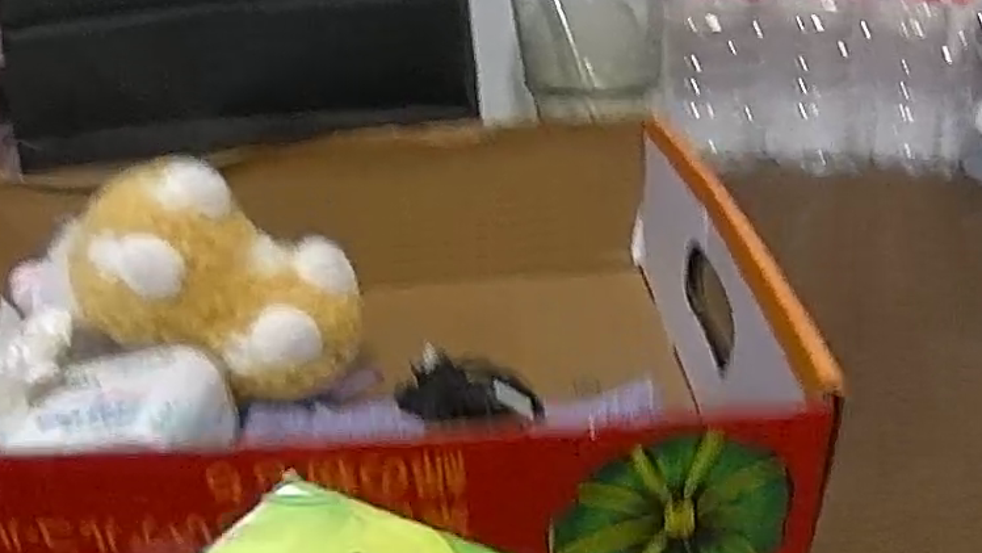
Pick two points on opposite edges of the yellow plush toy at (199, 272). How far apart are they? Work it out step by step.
Physical size ~ 10.2 cm
Edge pixels: (85, 213), (356, 354)
Apparent size = sqrt((356 - 85)**2 + (354 - 213)**2) = 305 px
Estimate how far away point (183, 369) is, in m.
0.306
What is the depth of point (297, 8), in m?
0.467
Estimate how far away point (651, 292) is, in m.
0.405
